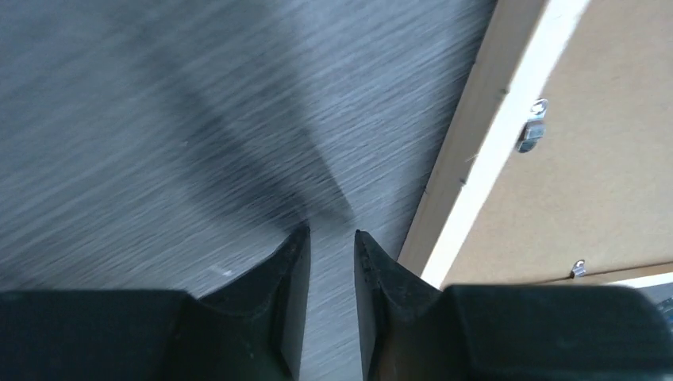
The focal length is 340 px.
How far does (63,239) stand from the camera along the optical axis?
0.392 ft

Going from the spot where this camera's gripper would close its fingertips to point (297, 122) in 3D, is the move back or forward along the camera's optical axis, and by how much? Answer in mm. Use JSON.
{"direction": "back", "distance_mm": 31}

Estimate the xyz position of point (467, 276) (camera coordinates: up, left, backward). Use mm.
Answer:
(-50, -78, -203)

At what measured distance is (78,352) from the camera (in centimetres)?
3.0

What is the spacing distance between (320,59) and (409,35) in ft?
0.10

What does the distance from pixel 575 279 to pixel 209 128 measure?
266 millimetres

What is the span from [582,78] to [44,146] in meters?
0.19

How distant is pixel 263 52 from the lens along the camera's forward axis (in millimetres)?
102

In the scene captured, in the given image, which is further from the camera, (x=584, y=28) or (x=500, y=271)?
(x=500, y=271)

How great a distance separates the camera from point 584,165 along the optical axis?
171mm

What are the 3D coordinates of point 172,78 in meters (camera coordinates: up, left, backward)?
(0.033, 0.047, -0.099)

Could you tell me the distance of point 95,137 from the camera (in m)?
0.10

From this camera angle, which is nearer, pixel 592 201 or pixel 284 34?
pixel 284 34

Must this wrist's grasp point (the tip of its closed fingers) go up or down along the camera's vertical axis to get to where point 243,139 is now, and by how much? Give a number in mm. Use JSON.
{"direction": "up", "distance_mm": 36}

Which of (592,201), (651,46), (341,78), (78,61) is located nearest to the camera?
(78,61)

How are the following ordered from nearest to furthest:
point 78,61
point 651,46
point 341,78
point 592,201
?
point 78,61, point 341,78, point 651,46, point 592,201

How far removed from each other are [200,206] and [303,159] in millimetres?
42

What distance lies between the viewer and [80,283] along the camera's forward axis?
0.13m

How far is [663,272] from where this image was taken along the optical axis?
0.866 ft

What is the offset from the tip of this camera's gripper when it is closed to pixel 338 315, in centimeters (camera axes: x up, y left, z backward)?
(-5.3, -0.4, -4.8)

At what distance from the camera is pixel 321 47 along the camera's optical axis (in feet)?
0.34

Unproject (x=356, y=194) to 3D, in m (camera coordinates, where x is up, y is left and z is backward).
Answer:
(-0.001, -0.009, -0.145)

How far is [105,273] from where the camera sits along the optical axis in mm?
133

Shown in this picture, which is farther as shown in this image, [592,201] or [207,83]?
[592,201]

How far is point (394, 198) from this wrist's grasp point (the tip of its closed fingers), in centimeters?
3.2
